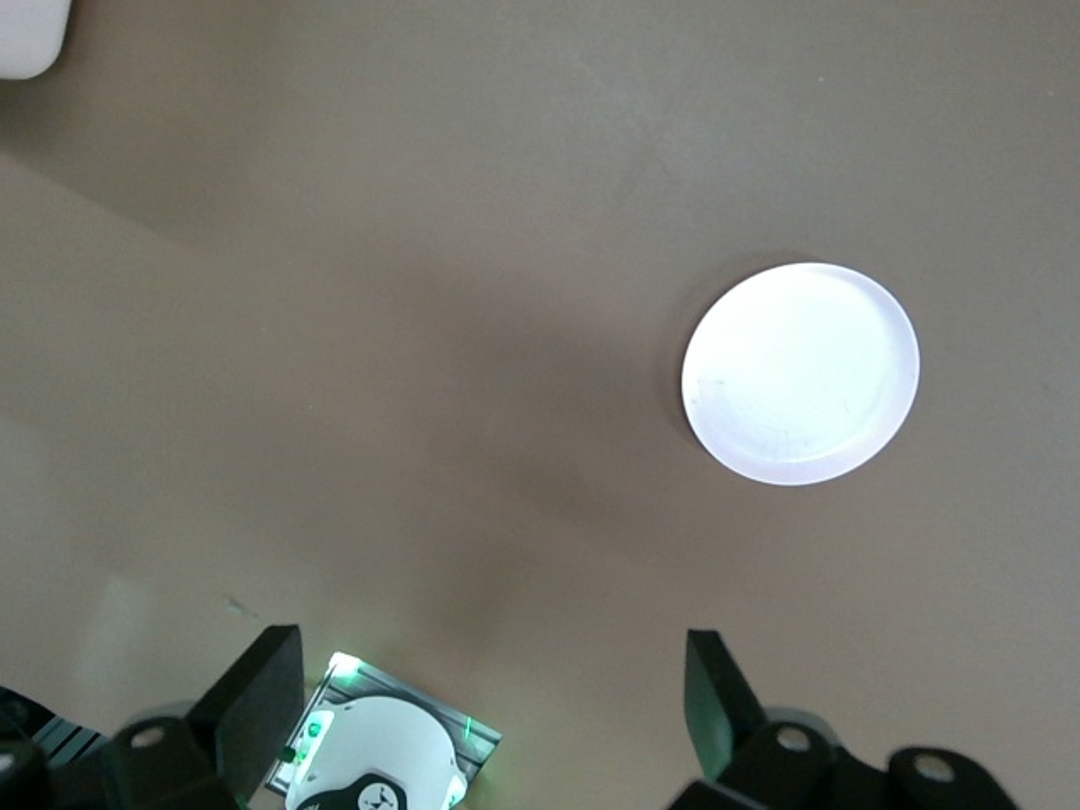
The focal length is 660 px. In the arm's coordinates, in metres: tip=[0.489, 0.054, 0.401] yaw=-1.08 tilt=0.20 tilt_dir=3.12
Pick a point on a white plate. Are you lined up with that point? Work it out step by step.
White plate: pixel (800, 370)
Where the gripper would land: (573, 341)
Gap right in the picture ≈ 0.188 m
Gap up in the picture ≈ -0.022 m
Picture right, in the arm's axes = (cos(yaw), sin(yaw)) = (cos(-1.08), sin(-1.08)) = (0.471, -0.882)
Picture up, in the arm's axes = (-sin(yaw), cos(yaw)) = (0.882, 0.471)
Move = gap right * picture right + gap up * picture up = 0.188 * (0.471, -0.882) + (-0.022) * (0.882, 0.471) = (0.069, -0.176) m
Goal = tip + move = (0.489, 0.054) + (0.069, -0.176) = (0.558, -0.122) m
Length of the move = sqrt(0.069^2 + (-0.176)^2) = 0.189 m
Lined up (within 0.02 m)? 0.189 >= 0.02, so no
